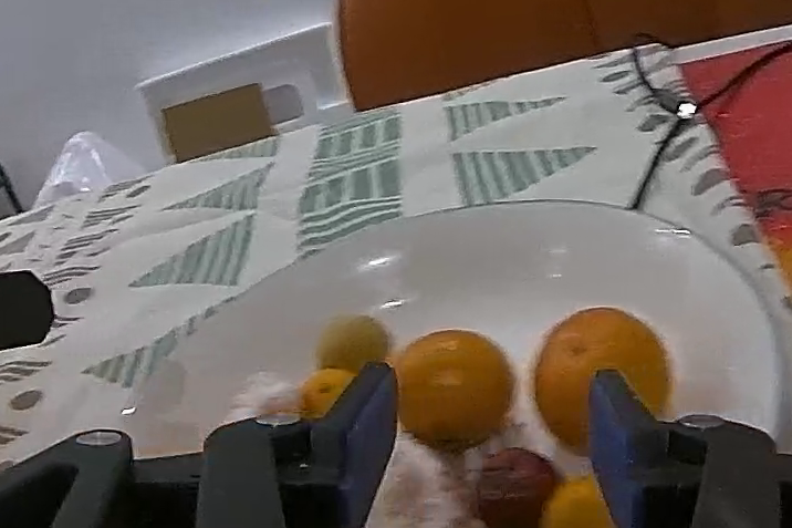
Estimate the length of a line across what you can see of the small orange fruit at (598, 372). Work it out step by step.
Physical size ≈ 3.9 cm
Opposite edges: (534, 402), (662, 344)
Size in pixels = √((662 − 534)² + (402 − 344)²) = 141 px
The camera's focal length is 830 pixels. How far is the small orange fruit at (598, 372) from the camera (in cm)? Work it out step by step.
Depth = focal length × physical size / size in pixels = 830 × 3.9 / 141 = 23.0 cm
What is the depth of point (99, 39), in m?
1.720
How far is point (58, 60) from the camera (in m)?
1.733
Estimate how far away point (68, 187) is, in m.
1.629
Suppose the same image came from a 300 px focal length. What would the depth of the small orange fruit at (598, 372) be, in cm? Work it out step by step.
Depth = focal length × physical size / size in pixels = 300 × 3.9 / 141 = 8.3 cm
